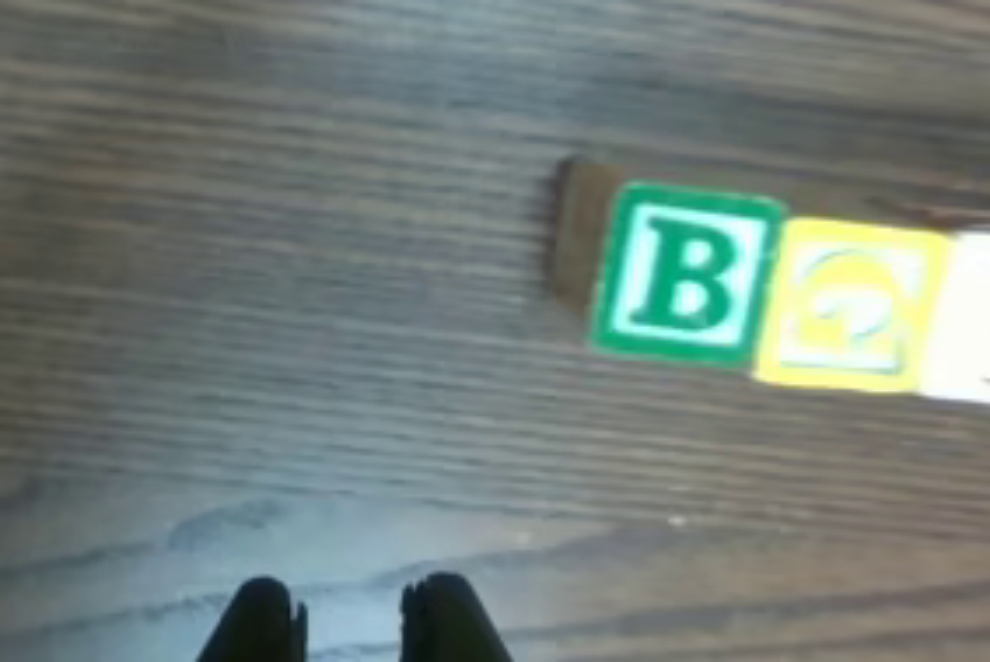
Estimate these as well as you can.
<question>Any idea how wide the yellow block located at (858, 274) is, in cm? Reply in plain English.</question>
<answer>The real-world width of the yellow block located at (858, 274) is close to 2.8 centimeters.</answer>
